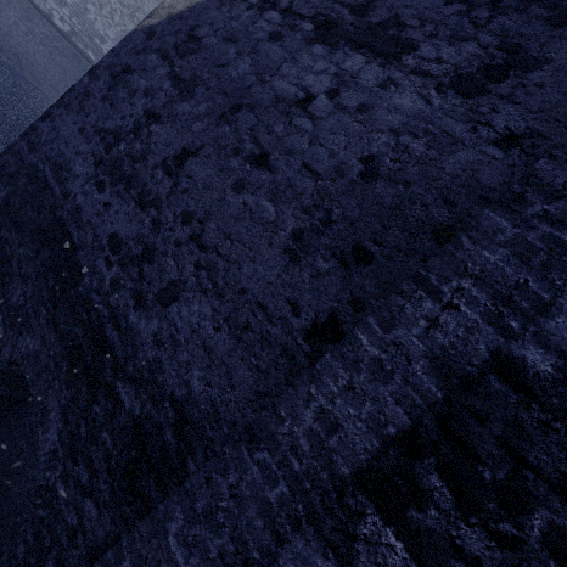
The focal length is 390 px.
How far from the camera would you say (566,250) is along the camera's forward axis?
1.37 meters

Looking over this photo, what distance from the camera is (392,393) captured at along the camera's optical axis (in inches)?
57.3

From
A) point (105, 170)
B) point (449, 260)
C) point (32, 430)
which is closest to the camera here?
point (449, 260)

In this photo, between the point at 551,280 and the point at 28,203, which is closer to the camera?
the point at 551,280

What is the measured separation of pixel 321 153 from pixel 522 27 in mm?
1685

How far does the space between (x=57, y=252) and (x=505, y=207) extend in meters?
4.22

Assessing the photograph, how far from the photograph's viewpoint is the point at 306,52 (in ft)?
12.2

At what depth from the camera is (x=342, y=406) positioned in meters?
1.53

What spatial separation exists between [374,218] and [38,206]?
407cm

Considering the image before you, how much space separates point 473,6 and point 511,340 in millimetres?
2988

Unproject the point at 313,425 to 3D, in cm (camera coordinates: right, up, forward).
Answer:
(13, -57, 155)

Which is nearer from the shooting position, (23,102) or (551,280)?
(551,280)

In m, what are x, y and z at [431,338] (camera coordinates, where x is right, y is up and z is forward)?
(0.58, -0.22, 1.47)

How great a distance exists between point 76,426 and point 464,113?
12.3ft

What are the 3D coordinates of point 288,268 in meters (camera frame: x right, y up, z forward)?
(0.05, 0.11, 2.84)

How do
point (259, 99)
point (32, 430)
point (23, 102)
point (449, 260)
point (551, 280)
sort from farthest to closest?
point (23, 102) > point (32, 430) > point (259, 99) > point (449, 260) > point (551, 280)

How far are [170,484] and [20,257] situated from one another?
329 centimetres

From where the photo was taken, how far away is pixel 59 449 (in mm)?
3221

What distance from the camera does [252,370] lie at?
8.74 feet

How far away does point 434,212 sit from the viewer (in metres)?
2.46

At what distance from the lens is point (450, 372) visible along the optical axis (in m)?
1.39

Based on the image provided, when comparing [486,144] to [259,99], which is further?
[259,99]

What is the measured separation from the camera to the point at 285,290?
2782 mm
